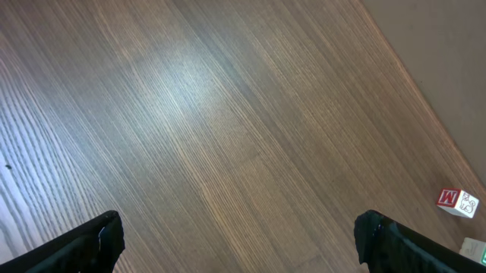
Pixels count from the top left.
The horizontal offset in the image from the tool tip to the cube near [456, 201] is 30.6 cm right.
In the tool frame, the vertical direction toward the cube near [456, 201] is down.
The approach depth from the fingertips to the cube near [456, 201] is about 20.3 cm.
